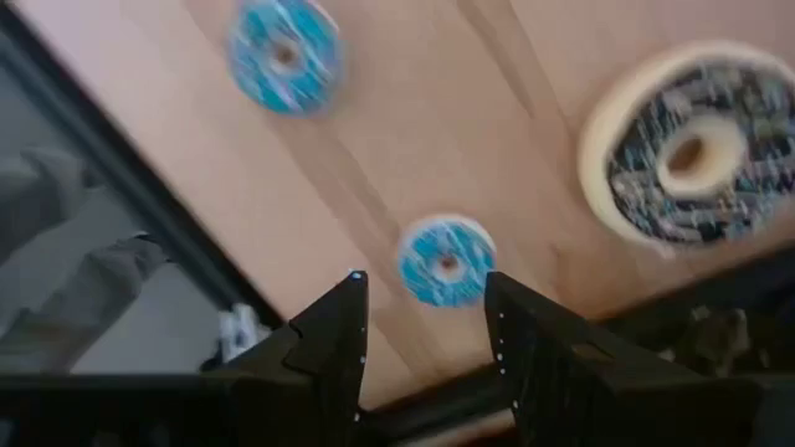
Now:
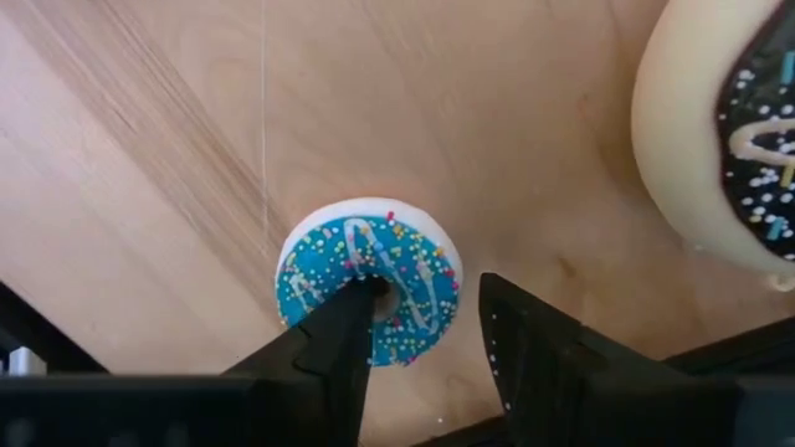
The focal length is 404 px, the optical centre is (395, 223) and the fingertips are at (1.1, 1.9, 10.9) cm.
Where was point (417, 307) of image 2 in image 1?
[475, 271]
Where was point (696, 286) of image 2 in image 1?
[632, 259]
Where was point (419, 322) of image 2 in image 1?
[477, 280]
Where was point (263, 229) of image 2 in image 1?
[383, 228]
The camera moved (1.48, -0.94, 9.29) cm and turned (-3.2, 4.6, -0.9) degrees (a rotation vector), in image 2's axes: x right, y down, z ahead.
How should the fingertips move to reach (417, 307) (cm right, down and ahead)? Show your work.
In image 1: (475, 271)
Lens distortion: small
With the camera's turn undone = (475, 271) rotated by (3.2, -4.6, 0.9) degrees = (441, 249)
Parallax in y = 249 - 307 = -58 px
Pixels from centre = 249 - 223 = 26 px
Depth = (focal length * move down - pixels from centre * move ahead) / parallax = (404 * (-0.94) - 26 * 9.29) / (-58) = (-379.76 - 241.54) / (-58) = -621.3 / (-58) = 10.7 cm
Right of the camera = (x - centre x) * depth / focal length = (417 - 395) * 10.7 / 404 = 0.6 cm
Down from the camera = (y - centre y) * depth / focal length = (307 - 223) * 10.7 / 404 = 2.2 cm
From the fingertips = (right, down, depth) - fingertips = (0.6, 2.2, 10.7) - (1.1, 1.9, 10.9) = (-0.5, 0.3, -0.2) cm
Would closing now pinch that exact spot? yes
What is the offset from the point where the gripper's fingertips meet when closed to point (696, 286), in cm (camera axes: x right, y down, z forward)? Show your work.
In image 1: (632, 259)
Lens distortion: small
With the camera's turn undone = (632, 259) rotated by (3.2, -4.6, 0.9) degrees = (589, 239)
Parallax in x = 589 - 696 = -107 px
Pixels from centre = 589 - 395 = 194 px
Depth = (focal length * move right - pixels from centre * move ahead) / parallax = (404 * 1.48 - 194 * 9.29) / (-107) = (597.92 - 1802.26) / (-107) = -1204.34 / (-107) = 11.3 cm
Right of the camera ~ 8.6 cm
Down from the camera ~ 1.8 cm
From the fingertips = (right, down, depth) - fingertips = (8.6, 1.8, 11.3) - (1.1, 1.9, 10.9) = (7.5, -0.1, 0.4) cm
Would closing now pinch that exact spot? no
